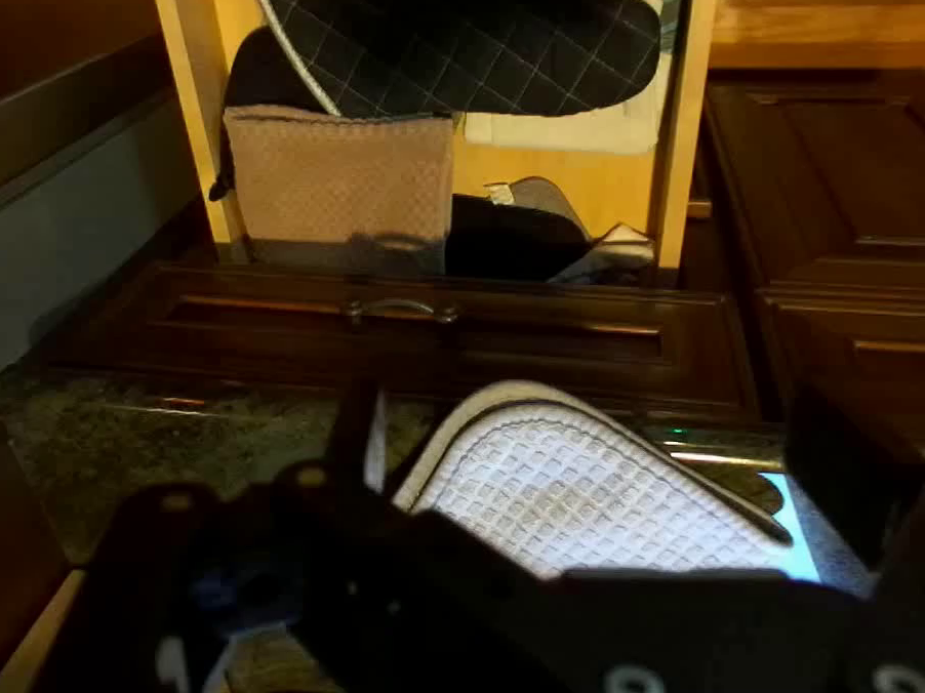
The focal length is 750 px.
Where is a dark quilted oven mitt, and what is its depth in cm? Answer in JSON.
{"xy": [417, 33], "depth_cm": 61.9}
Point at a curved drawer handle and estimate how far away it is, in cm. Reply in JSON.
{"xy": [445, 315], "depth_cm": 59.0}
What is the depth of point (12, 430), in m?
0.557
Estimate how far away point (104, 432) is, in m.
0.539
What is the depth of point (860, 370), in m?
0.498
